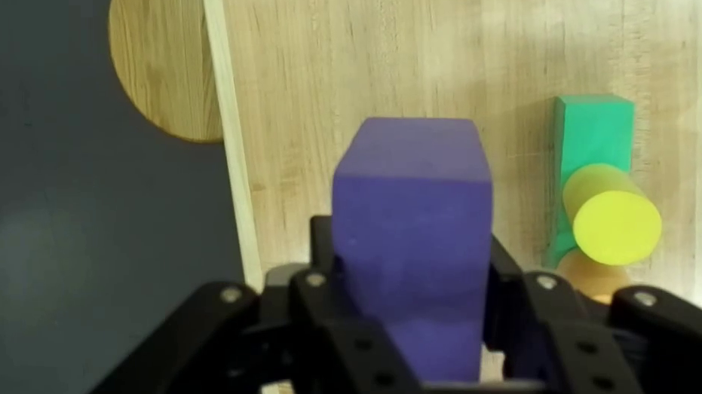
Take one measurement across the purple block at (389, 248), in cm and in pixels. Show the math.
Physical size: about 3.8 cm
Edge pixels: (334, 247), (489, 250)
Size in pixels = sqrt((489 - 334)^2 + (250 - 247)^2) = 155 px
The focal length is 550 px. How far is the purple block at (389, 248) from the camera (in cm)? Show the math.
Distance = focal length * physical size / size in pixels = 550 * 3.8 / 155 = 13.5 cm
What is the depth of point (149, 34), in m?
0.90
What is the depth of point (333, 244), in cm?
14.1
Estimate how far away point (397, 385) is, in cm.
8.5
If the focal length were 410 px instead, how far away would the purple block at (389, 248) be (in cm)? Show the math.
Distance = focal length * physical size / size in pixels = 410 * 3.8 / 155 = 10.1 cm
